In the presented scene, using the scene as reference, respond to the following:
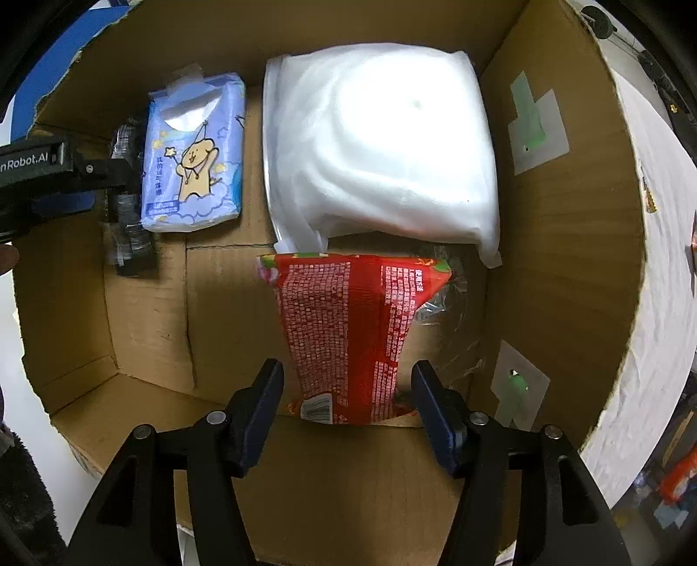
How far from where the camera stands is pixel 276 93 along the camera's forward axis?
0.101m

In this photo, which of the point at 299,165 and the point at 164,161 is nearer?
the point at 299,165

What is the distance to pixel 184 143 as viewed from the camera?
0.123 metres

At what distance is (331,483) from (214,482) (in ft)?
0.315

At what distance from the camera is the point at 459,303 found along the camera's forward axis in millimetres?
147

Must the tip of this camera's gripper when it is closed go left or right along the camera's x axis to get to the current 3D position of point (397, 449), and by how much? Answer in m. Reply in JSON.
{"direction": "right", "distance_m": 0.032}

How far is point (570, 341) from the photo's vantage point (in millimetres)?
68

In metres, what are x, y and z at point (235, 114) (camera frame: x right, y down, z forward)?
(-0.062, -0.103, 0.117)

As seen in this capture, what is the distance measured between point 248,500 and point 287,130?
0.177m

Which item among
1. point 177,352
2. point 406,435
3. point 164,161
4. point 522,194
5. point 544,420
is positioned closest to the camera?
point 544,420

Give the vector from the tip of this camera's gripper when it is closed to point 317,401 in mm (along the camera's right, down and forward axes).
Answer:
(-15, 18, 1)

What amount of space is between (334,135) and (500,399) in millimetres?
141

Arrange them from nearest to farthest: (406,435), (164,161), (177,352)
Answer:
(164,161) < (406,435) < (177,352)

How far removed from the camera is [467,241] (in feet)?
0.337

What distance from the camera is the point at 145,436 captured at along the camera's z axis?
57 millimetres

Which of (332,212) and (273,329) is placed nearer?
(332,212)

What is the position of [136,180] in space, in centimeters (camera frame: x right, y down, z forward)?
(-14.9, -8.2, 13.5)

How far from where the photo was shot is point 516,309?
0.108 metres

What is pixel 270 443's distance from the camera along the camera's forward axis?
150 millimetres

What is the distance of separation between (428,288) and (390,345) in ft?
0.092

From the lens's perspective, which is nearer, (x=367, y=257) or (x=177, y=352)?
(x=367, y=257)

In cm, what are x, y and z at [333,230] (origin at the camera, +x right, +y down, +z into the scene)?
(-0.5, -2.8, 11.2)

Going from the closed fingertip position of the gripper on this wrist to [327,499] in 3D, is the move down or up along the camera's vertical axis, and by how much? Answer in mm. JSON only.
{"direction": "down", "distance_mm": 69}

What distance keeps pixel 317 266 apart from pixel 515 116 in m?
0.121

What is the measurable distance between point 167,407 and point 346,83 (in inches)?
9.40

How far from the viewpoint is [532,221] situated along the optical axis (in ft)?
0.301

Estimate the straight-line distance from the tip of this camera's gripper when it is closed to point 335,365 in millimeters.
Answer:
12
